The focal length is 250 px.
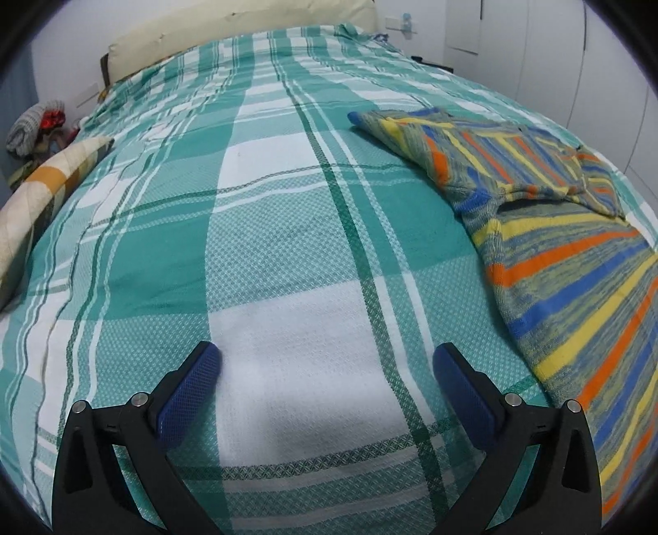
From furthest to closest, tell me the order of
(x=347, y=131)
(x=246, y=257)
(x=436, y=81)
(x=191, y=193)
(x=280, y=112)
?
(x=436, y=81) > (x=280, y=112) > (x=347, y=131) > (x=191, y=193) > (x=246, y=257)

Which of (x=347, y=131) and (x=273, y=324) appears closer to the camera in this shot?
(x=273, y=324)

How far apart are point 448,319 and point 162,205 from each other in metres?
0.192

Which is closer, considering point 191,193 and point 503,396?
point 503,396

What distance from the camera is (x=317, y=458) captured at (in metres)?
0.074

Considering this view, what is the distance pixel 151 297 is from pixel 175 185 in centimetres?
10.4

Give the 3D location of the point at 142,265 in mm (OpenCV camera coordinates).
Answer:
(-105, -5, 120)

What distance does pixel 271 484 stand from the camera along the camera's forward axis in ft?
0.220

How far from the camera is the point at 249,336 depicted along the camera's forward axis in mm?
101

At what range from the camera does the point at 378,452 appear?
75 mm

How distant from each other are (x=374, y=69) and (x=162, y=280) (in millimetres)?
806

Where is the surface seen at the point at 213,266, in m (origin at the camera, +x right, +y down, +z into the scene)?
(-0.057, -0.005, 0.121)

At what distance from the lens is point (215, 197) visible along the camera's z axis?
155 mm

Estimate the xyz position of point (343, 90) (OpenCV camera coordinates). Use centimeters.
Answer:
(2.8, -27.9, 31.4)

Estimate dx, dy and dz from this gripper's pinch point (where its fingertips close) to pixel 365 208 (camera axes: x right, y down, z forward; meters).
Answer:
(0.024, -0.073, 0.014)

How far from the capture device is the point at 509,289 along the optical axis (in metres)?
0.098

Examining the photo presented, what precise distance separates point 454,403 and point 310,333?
63mm

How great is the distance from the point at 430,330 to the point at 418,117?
239 millimetres

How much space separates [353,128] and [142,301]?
0.727ft

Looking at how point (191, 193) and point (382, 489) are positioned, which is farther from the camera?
point (191, 193)

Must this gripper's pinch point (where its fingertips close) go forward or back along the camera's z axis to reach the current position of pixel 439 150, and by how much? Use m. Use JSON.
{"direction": "forward", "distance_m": 0.028}

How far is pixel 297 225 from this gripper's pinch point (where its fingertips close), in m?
0.064

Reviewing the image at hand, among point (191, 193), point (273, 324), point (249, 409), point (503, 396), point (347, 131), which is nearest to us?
point (503, 396)

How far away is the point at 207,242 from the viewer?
0.131 m

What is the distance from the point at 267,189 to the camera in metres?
0.159

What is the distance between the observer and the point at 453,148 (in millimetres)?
182

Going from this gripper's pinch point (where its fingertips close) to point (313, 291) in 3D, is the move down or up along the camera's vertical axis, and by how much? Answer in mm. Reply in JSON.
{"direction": "up", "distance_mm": 28}
